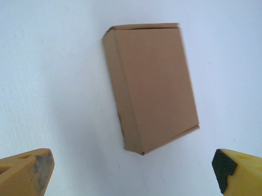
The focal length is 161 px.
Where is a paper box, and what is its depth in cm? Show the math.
Location: (151, 81)
Endpoints: (138, 24), (164, 145)
Span in the image = √((164 - 138)² + (145 - 24)²) = 124 px
Actual span ≈ 14.9 cm
Depth = focal length · actual span / span in the image = 161 · 14.9 / 124 = 19.3 cm
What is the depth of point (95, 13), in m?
0.207
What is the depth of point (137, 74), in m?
0.184
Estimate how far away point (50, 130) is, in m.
0.176
